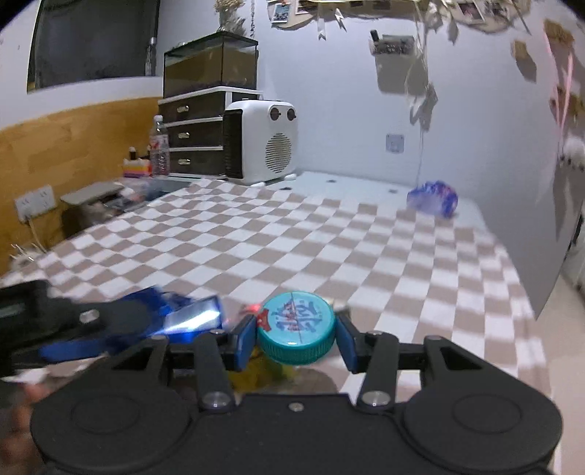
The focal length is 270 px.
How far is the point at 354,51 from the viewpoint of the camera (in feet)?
2.128

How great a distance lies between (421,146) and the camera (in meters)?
0.698

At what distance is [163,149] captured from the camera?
812 mm

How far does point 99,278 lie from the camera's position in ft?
0.984

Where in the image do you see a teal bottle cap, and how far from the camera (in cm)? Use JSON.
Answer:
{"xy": [296, 329], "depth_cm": 12.3}

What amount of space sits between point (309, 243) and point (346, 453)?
0.361 meters

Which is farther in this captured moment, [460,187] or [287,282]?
[460,187]

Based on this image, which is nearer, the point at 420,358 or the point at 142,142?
the point at 420,358

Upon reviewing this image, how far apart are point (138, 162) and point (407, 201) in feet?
3.159

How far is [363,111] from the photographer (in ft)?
2.400

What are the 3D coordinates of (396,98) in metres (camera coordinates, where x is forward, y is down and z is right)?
(0.667, -0.454, 0.285)

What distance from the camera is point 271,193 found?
1.958ft

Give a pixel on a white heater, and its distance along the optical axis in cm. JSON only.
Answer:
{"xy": [263, 143], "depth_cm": 64.5}

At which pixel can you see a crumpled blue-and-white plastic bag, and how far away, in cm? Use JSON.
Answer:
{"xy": [433, 199], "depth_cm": 49.4}

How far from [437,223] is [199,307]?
1.457 feet

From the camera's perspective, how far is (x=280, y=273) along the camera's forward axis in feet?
1.079

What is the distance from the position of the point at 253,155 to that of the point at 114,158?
72.6cm

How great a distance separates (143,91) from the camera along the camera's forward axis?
2.986 feet

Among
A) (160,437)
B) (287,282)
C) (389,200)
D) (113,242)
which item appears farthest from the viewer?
(389,200)

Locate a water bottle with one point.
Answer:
[160,150]

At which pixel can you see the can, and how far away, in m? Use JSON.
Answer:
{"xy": [190, 316], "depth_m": 0.178}

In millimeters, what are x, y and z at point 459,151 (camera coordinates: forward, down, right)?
(644, -296, 463)
